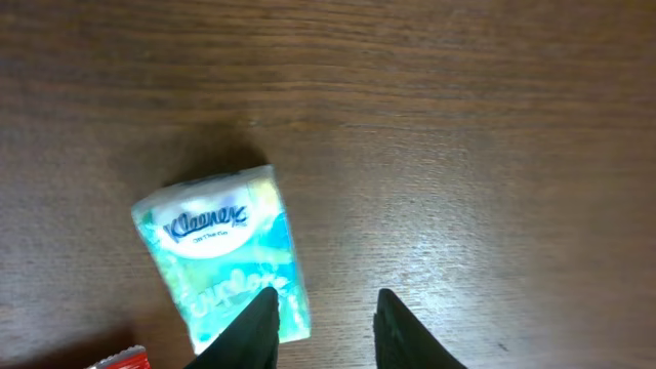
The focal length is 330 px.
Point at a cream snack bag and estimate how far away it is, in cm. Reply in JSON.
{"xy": [212, 227], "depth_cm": 12.1}
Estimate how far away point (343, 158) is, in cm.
15.4
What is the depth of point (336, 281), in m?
0.172
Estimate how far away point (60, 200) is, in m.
0.140
